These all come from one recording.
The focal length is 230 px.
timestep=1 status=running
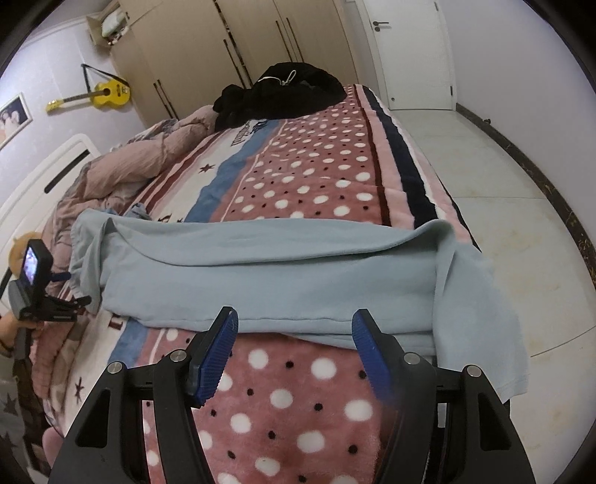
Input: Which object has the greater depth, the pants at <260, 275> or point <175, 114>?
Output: point <175, 114>
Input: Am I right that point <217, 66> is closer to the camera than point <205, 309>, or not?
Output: no
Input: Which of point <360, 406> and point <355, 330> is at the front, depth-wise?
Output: point <355, 330>
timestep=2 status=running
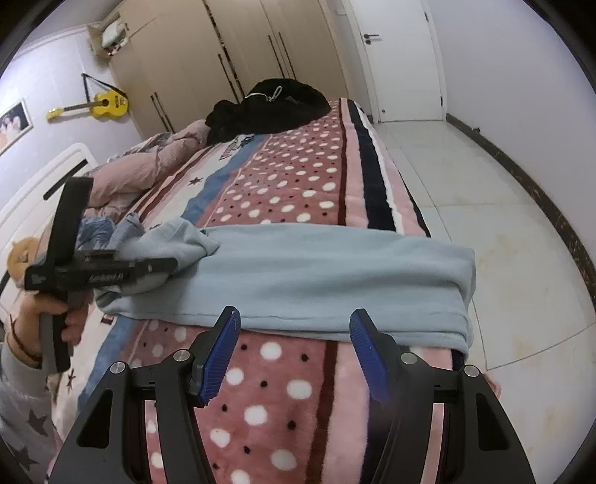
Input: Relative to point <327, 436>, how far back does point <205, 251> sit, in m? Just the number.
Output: 0.178
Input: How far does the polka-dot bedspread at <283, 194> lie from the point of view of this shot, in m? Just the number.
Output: 0.378
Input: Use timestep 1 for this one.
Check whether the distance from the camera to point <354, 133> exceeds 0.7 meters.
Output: no
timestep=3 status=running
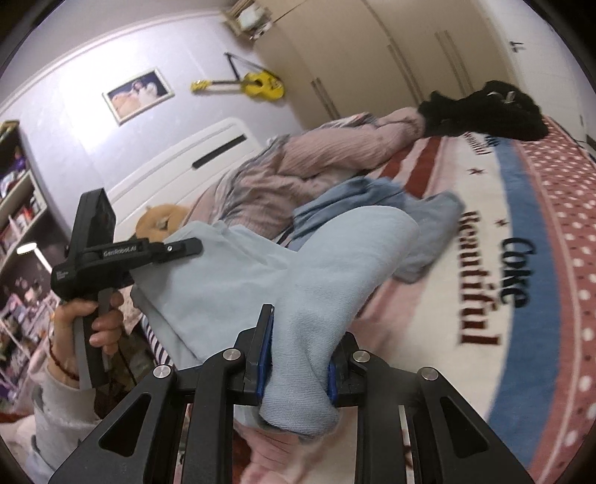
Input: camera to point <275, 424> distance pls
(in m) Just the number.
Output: 0.070
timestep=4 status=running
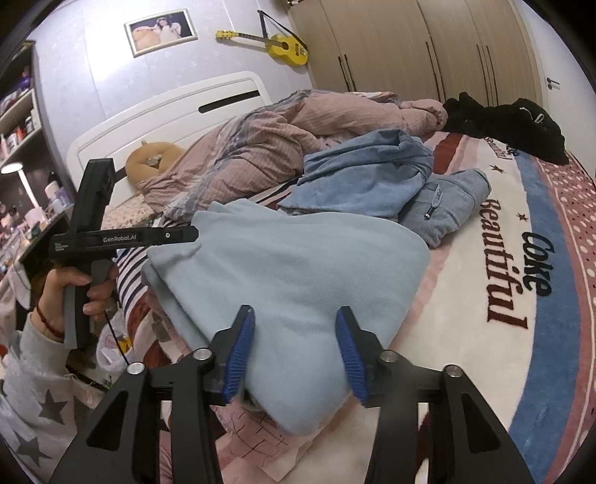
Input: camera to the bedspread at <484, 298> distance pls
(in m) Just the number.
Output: 0.186
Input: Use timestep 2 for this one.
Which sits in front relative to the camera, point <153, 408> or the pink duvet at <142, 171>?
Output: point <153, 408>
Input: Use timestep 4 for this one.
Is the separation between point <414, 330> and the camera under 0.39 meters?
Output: yes
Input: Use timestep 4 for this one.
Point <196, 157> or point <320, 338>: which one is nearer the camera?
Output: point <320, 338>
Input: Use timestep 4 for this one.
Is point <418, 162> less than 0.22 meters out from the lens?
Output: no
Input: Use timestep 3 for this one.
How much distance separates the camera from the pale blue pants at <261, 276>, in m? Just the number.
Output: 0.236
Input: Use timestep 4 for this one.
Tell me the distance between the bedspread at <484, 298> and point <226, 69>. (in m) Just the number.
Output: 1.988
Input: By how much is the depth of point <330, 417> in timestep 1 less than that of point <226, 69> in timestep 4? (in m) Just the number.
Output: 1.167
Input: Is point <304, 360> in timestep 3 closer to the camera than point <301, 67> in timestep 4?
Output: yes
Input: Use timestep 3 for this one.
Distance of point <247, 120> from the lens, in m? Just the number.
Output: 1.793
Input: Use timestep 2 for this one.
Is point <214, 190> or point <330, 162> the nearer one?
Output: point <330, 162>
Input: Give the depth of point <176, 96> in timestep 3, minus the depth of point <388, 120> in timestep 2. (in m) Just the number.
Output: -0.699
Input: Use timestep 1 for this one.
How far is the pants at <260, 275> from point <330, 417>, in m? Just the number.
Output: 0.152
